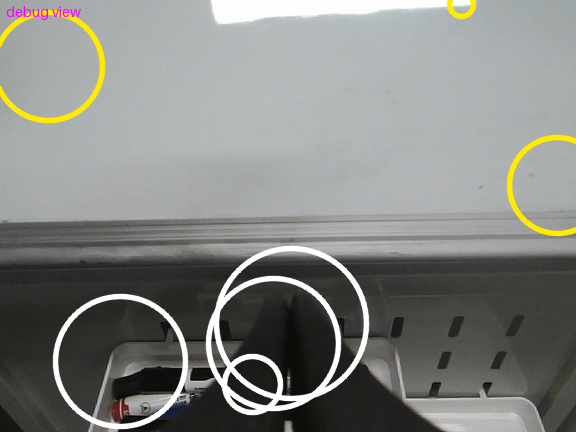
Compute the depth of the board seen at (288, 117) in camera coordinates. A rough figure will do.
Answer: 20 centimetres.
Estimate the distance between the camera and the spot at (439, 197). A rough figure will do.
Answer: 19 centimetres.
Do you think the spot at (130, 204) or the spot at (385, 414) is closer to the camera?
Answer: The spot at (385, 414).
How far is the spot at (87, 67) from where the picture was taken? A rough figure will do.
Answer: 20 centimetres.
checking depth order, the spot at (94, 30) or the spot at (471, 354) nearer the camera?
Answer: The spot at (94, 30).
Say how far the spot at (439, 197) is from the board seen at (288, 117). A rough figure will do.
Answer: 8 centimetres.
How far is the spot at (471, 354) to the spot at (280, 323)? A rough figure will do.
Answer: 28 centimetres.
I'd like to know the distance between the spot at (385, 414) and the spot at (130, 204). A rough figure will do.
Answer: 16 centimetres.
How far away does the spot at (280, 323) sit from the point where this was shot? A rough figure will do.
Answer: 9 centimetres.
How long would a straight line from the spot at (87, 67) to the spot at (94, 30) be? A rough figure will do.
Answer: 2 centimetres.
